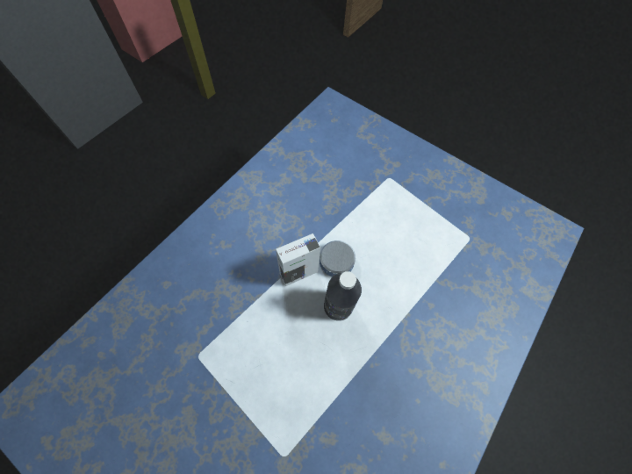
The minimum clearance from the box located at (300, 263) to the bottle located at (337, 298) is 0.06 m.
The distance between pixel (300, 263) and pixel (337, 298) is 0.12 m.
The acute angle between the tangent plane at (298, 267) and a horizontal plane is 90 degrees.
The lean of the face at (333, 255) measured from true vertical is 90 degrees.
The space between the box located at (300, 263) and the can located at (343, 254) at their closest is 0.01 m.
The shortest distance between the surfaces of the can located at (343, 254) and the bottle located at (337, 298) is 0.03 m.
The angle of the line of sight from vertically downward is 26 degrees.
